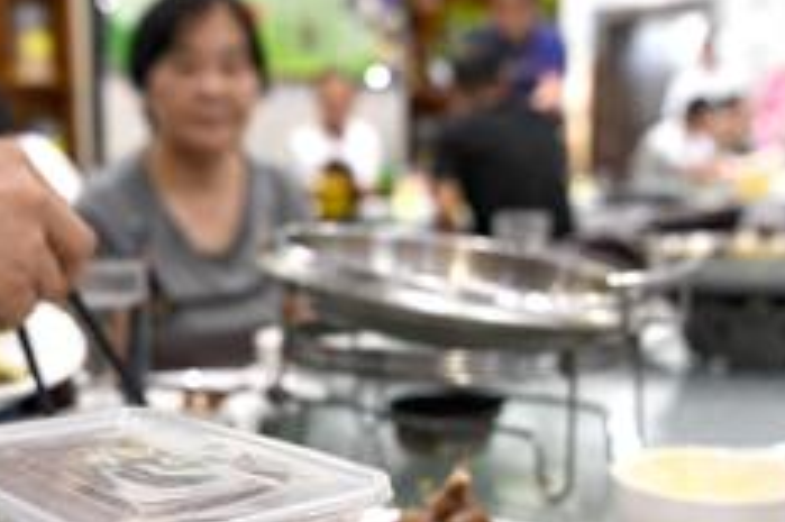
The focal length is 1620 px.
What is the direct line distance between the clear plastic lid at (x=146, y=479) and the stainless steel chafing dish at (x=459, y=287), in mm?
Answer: 515 millimetres
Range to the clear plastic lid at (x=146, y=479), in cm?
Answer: 61.2 centimetres
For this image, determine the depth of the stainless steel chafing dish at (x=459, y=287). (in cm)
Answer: 108.3 centimetres
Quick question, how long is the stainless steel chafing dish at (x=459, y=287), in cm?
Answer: 26.6 centimetres
